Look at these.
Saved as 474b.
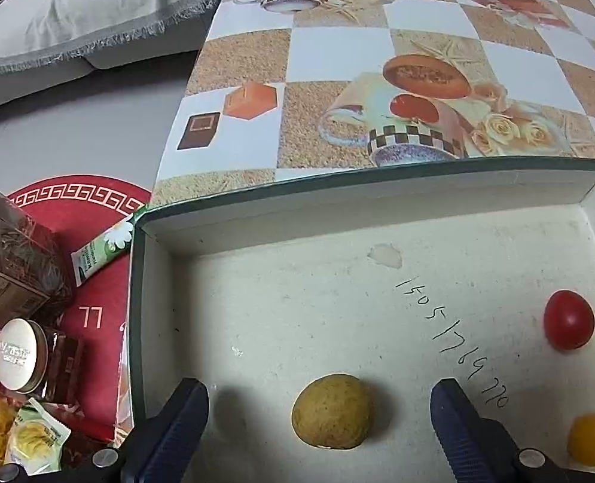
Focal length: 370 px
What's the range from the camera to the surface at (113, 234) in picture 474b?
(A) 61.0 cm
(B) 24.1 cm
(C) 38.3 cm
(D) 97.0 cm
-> C
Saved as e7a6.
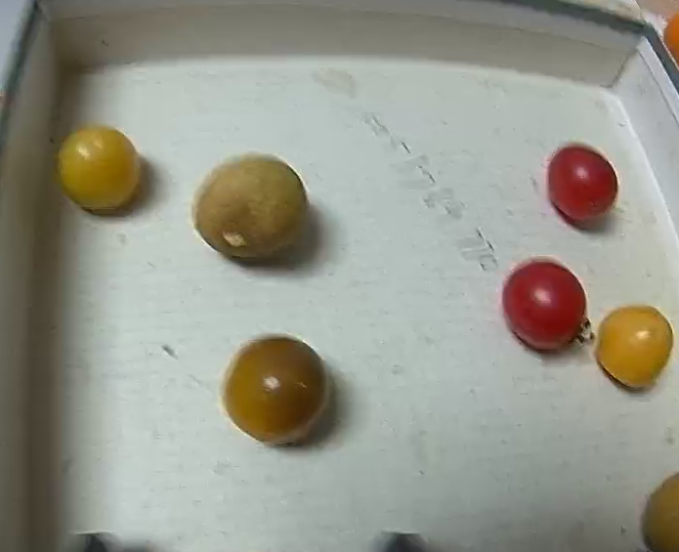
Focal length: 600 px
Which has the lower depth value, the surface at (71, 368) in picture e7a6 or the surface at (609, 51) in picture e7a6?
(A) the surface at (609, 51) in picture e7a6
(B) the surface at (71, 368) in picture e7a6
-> B
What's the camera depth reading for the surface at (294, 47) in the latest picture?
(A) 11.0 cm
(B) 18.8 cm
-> B
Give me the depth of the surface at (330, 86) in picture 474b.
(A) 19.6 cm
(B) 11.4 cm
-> A
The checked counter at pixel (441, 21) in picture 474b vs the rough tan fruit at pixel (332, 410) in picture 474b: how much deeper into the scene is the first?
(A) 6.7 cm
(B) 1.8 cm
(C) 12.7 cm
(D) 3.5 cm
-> C
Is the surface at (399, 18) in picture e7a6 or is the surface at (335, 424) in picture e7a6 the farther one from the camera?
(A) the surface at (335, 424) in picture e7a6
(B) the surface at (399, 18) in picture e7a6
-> B
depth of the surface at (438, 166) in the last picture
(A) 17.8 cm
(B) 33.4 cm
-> A
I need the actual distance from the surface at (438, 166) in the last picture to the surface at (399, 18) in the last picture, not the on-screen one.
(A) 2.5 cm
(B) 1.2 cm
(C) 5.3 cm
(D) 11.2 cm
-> C
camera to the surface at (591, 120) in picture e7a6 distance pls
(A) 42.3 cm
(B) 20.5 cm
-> B
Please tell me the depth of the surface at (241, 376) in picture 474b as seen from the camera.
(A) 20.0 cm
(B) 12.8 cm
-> B
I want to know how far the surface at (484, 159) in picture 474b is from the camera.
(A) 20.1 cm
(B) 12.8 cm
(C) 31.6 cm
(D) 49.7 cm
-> B
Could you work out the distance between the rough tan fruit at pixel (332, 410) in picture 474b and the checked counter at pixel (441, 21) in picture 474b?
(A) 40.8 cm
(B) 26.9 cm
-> B
